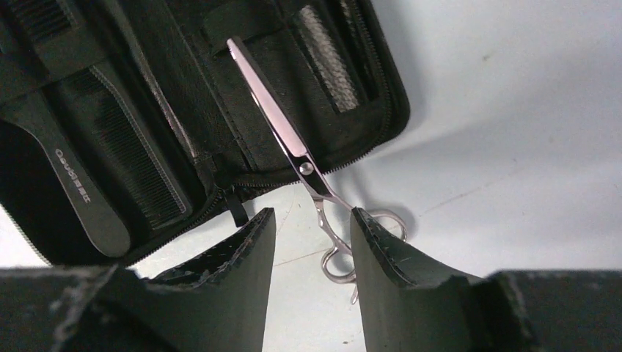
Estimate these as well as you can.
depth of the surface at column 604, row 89 Approximately 16.3 centimetres.
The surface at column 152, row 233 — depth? Approximately 17.9 centimetres.
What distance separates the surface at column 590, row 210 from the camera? Approximately 18.1 centimetres.
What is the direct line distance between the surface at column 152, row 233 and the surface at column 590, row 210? Approximately 25.4 centimetres.
